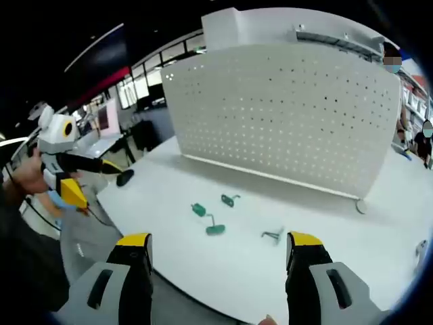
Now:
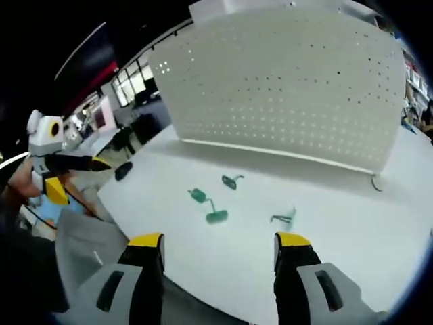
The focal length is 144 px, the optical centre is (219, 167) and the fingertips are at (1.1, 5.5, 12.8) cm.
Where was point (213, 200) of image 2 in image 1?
[213, 215]
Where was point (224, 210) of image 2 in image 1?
[222, 225]
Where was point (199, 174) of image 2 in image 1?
[200, 190]
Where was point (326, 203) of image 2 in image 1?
[311, 224]
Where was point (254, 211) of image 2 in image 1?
[249, 227]
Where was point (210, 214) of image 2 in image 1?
[209, 228]
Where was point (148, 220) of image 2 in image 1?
[150, 227]
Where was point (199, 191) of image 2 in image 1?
[200, 206]
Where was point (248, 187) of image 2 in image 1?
[244, 206]
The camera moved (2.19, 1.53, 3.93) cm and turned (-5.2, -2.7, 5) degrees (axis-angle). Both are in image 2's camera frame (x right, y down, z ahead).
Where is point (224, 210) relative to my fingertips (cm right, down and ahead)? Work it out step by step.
Match in image 1: (222, 225)
Lens distortion: small
With the camera's turn undone = (222, 225) rotated by (5.2, 2.7, -5) degrees = (233, 210)
Disparity in x = 233 - 224 = 9 px, too small to triangulate
Estimated depth ~ 27.6 cm
Right of the camera ~ 1.1 cm
Down from the camera ~ 8.6 cm
From the fingertips = (right, down, depth) - fingertips = (1.1, 8.6, 27.6) - (1.1, 5.5, 12.8) = (0.0, 3.1, 14.8) cm
Would the fingertips close on that exact spot? no
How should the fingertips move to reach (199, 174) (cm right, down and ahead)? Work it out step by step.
Match in image 1: (200, 190)
Lens distortion: too large to triangulate
Estimated depth ~ 38.6 cm
Right of the camera ~ -5.2 cm
Down from the camera ~ 1.8 cm
From the fingertips = (right, down, depth) - fingertips = (-5.2, 1.8, 38.6) - (1.1, 5.5, 12.8) = (-6.3, -3.7, 25.8) cm
Would the fingertips close on that exact spot? no
